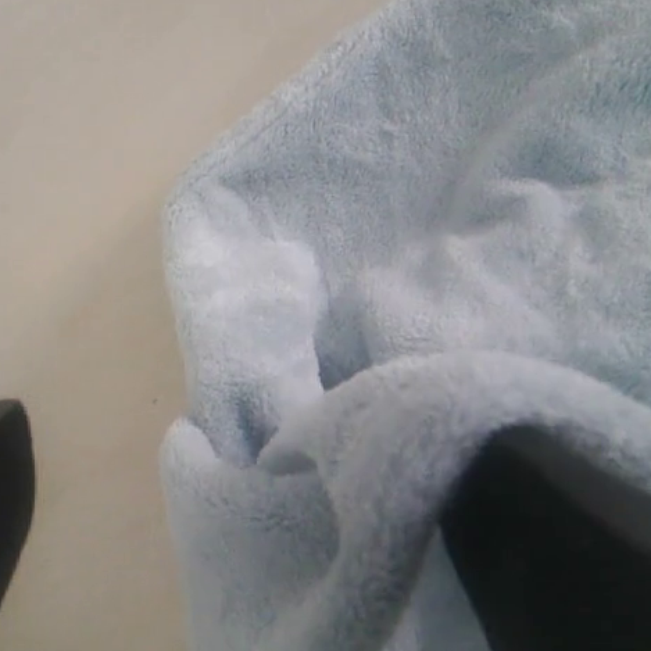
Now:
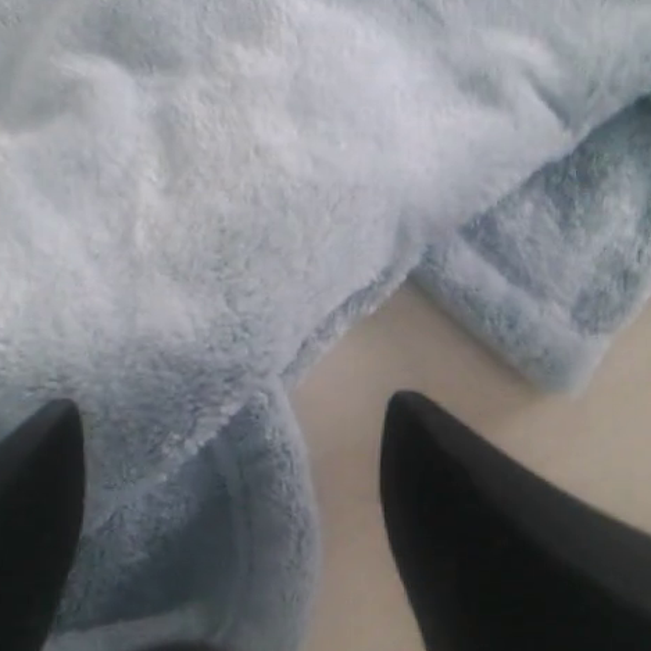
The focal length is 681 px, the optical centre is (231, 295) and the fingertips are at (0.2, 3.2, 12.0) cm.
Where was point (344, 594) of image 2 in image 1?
out of view
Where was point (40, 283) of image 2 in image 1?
[495, 321]
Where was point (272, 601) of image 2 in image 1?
out of view
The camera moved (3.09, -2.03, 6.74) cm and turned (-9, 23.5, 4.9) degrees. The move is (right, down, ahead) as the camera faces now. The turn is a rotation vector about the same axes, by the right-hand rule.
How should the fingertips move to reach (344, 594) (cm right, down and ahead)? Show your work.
In image 1: out of view, so can't triangulate
Estimated depth ≈ 19.0 cm
Right of the camera = (x - centre x) · depth / focal length = (344 - 231) · 19.0 / 681 = 3.2 cm
Down from the camera = (y - centre y) · depth / focal length = (594 - 295) · 19.0 / 681 = 8.3 cm
Offset = (right, down, depth) - fingertips = (3.2, 8.3, 19.0) - (0.2, 3.2, 12.0) = (3.0, 5.1, 7.0) cm
Between the fingers? no
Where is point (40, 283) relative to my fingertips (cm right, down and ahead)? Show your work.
In image 1: (495, 321)
Lens distortion: small
Without the rotation = (495, 321) rotated by (9, -23.5, -4.9) degrees = (201, 204)
Shift in x = 201 - 40 = 161 px
Pixels from centre = 201 - 231 = -30 px
Depth = (focal length · move right - pixels from centre · move ahead) / shift = (681 · 3.09 - (-30) · 6.74) / 161 = (2104.29 - (-202.2)) / 161 = 2306.49 / 161 = 14.3 cm
Right of the camera = (x - centre x) · depth / focal length = (40 - 231) · 14.3 / 681 = -4.0 cm
Down from the camera = (y - centre y) · depth / focal length = (283 - 295) · 14.3 / 681 = -0.3 cm
Offset = (right, down, depth) - fingertips = (-4.0, -0.3, 14.3) - (0.2, 3.2, 12.0) = (-4.2, -3.5, 2.3) cm
Between the fingers? no
